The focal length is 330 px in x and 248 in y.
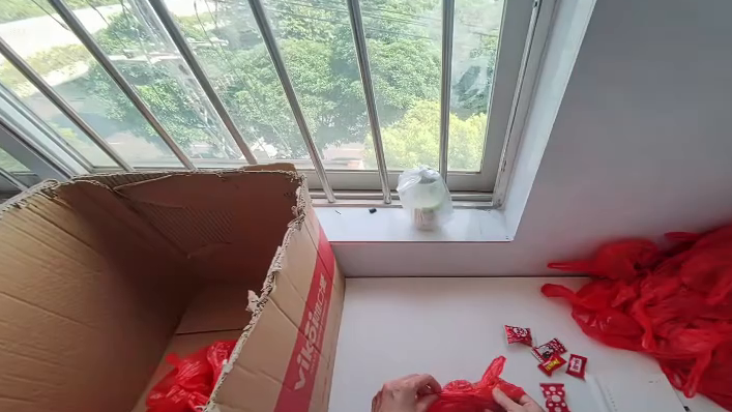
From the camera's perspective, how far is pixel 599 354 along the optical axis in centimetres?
50.1

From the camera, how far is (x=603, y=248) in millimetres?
595

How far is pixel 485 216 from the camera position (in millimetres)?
735

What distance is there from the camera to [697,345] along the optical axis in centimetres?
43.0

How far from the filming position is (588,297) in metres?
0.560

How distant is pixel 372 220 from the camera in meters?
0.775

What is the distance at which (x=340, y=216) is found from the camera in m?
0.803

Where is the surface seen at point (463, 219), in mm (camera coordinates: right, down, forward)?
(221, 36, 745)

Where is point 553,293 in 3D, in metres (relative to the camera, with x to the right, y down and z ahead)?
(0.423, 0.255, 0.646)

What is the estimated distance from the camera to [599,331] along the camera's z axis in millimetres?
519

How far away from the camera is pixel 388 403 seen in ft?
1.134

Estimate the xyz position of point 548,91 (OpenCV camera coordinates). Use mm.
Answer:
(285, -239, 527)
